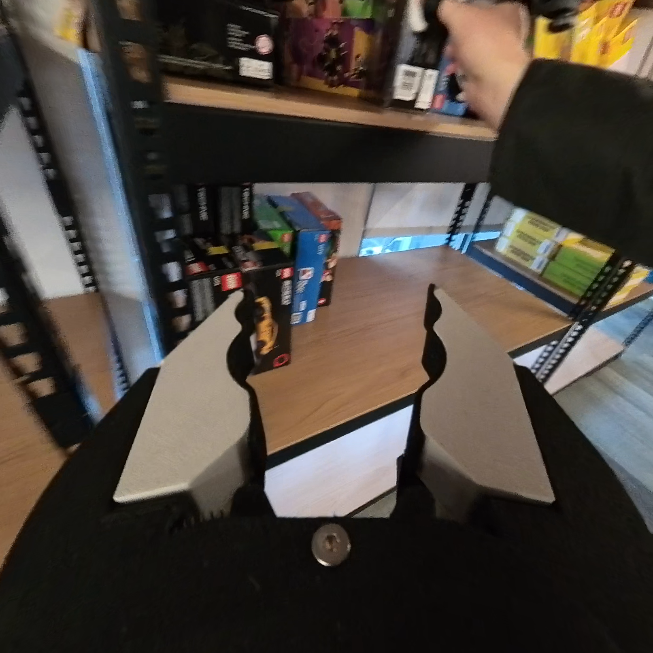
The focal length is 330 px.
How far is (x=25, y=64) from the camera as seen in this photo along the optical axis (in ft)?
1.893

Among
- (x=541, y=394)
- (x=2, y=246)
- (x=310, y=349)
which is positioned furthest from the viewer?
(x=310, y=349)

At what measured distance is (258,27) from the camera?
275mm

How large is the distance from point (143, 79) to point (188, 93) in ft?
0.093

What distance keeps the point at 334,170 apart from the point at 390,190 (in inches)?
40.88

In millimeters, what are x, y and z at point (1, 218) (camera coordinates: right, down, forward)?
(-214, -73, 225)

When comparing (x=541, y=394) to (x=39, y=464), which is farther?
(x=39, y=464)

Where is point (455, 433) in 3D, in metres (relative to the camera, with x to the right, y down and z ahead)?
(0.029, 0.023, 0.071)

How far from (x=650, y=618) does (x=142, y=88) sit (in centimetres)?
30.6

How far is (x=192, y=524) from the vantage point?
2.64 inches

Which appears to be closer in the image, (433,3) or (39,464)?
(433,3)

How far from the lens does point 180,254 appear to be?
0.966 feet

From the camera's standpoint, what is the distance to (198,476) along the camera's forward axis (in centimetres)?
6.6

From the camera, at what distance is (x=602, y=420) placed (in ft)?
5.332

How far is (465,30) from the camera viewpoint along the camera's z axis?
0.281 m

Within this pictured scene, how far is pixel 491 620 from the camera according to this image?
0.043m

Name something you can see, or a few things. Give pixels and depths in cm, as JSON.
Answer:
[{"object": "black sleeve", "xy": [609, 164], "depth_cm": 22.9}, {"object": "black rack post", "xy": [121, 139], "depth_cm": 22.6}, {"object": "yellow car", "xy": [268, 332], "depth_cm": 65.2}]

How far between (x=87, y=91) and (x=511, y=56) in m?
0.749
